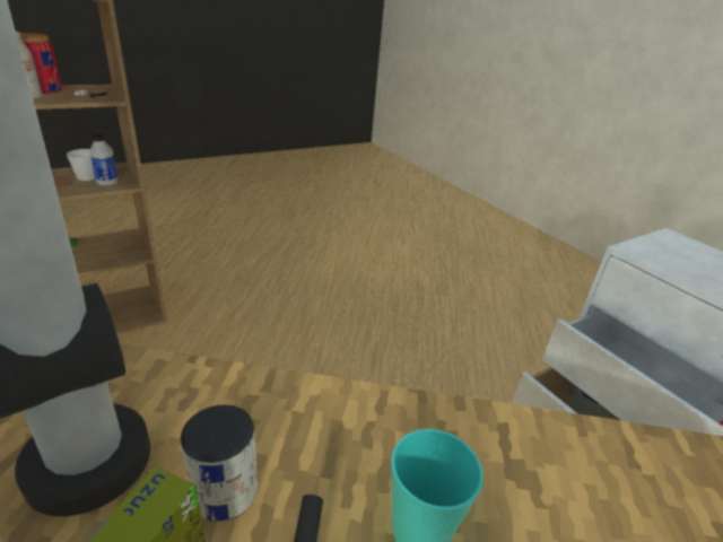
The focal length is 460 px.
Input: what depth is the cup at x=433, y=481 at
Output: Approximately 528 mm
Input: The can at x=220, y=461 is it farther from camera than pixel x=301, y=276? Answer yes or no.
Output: No
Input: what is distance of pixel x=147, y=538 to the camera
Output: Approximately 333 mm
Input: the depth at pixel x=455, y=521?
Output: Approximately 447 mm
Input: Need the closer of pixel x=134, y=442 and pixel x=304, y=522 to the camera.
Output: Pixel x=304, y=522
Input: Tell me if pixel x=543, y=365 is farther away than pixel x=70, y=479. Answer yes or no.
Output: Yes
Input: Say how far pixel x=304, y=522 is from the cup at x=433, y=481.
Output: Approximately 159 mm
